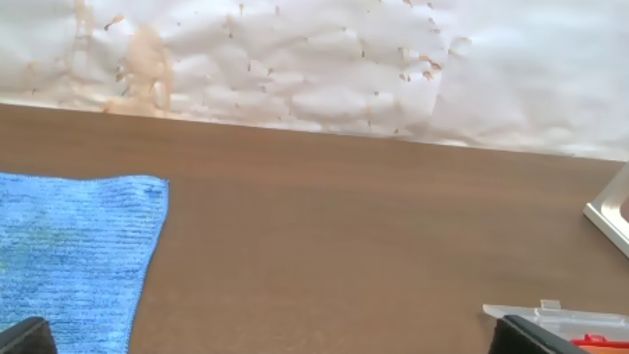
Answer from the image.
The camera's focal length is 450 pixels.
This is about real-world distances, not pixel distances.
Between point <241, 103> and point <60, 230>, the distance is three hundred nine millimetres.
Between point <301, 344> and point <466, 134>, the distance is four hundred sixty-two millimetres.
Between point <546, 52> and point <422, 144>, the distance is one hundred ninety-eight millimetres.
Measured from the camera, point <241, 103> is six hundred nine millimetres away.
Measured from the camera, point <422, 144> is six hundred sixty-two millimetres away.
